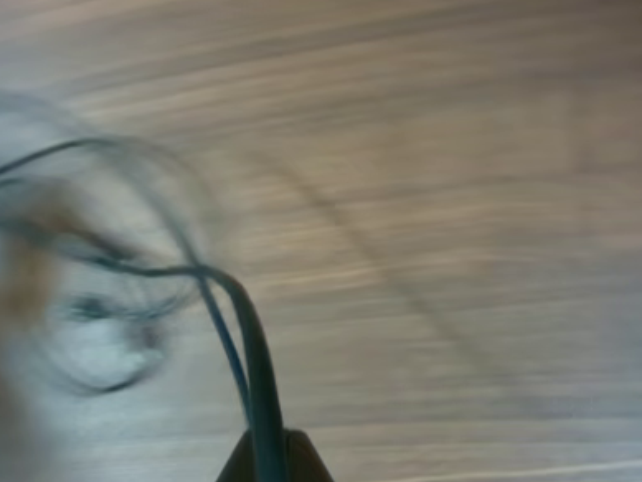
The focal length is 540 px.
Prompt: What's the camera's distance to point x=301, y=86?
Response: Approximately 13.6 inches.

Prompt: Depth of point x=91, y=467 from the viewer?
Response: Approximately 12.9 inches.

Prompt: Distance of point x=507, y=334 from the lens?
Response: Approximately 12.7 inches.

Prompt: the depth at point x=23, y=421?
Response: Approximately 13.1 inches.

Prompt: Tell me how far into the scene point x=246, y=185 sits, measured from the camera.
Response: Approximately 13.4 inches.

Prompt: What's the camera's distance to point x=416, y=321?
Response: Approximately 12.8 inches.

